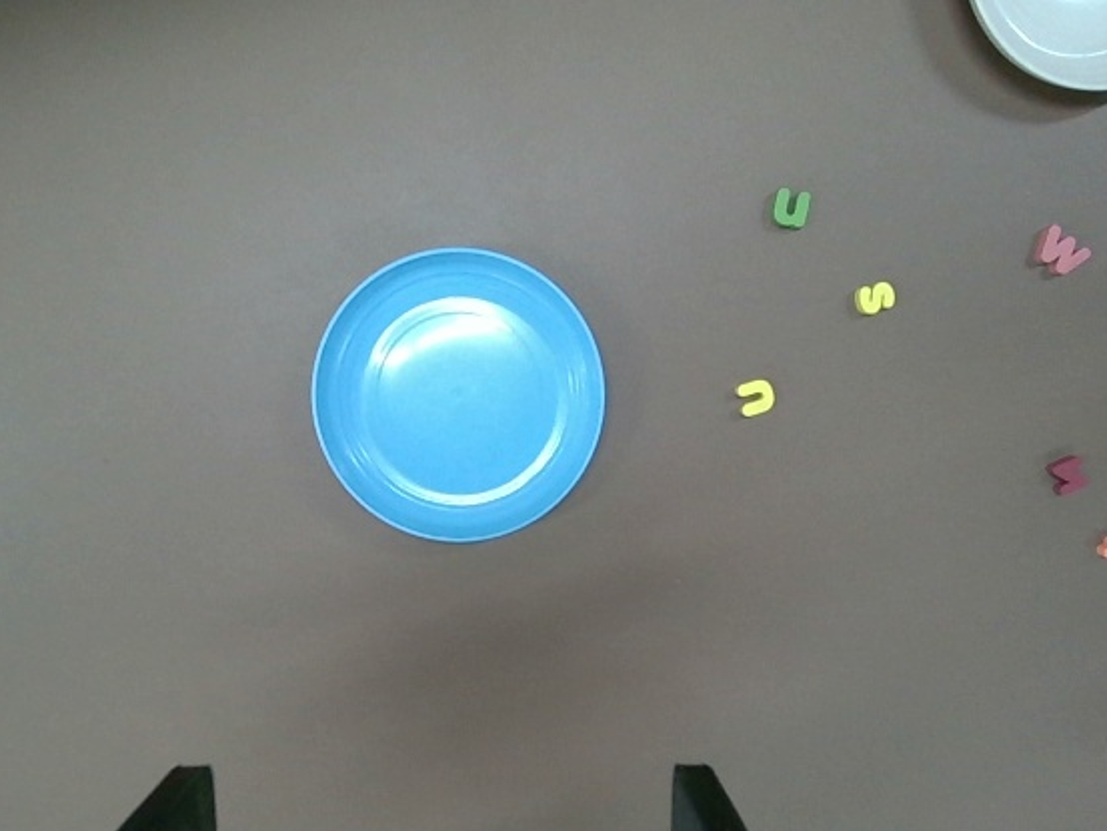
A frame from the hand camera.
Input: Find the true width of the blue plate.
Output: Around 19.6 centimeters, I'd say.
